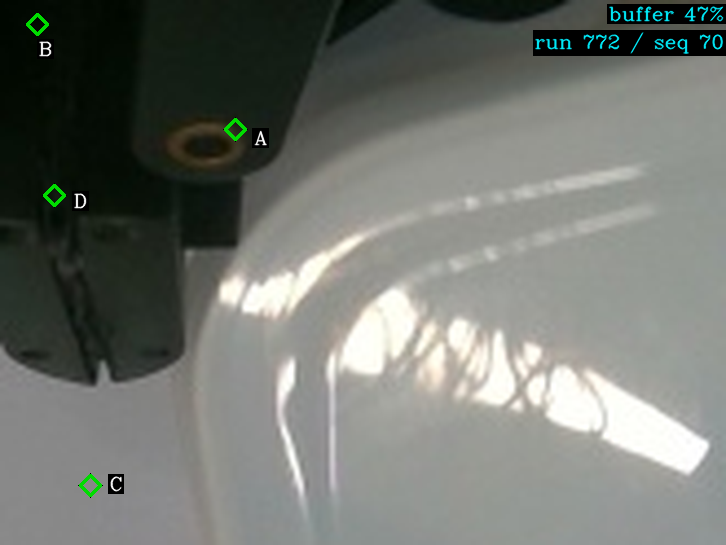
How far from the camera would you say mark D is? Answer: Approx. 7.8 centimetres.
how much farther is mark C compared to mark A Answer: Approx. 10.2 centimetres.
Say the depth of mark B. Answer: Approx. 7.7 centimetres.
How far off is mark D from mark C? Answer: Approx. 11.1 centimetres.
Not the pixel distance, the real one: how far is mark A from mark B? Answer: Approx. 2.0 centimetres.
